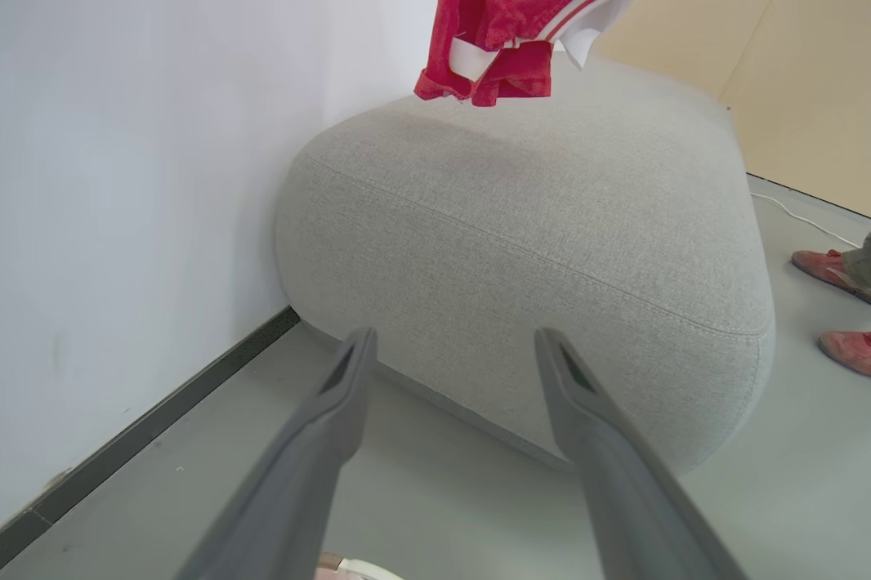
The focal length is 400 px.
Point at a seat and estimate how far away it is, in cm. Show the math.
Position in the image: (530, 211)
Endpoints: (333, 126), (773, 356)
Apparent size = √((773 - 333)² + (356 - 126)²) = 496 px
True size ≈ 51.8 cm
Distance = focal length × true size / apparent size = 400 × 51.8 / 496 = 41.8 cm
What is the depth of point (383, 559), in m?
0.452
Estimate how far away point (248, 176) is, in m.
0.480
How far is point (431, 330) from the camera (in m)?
0.443
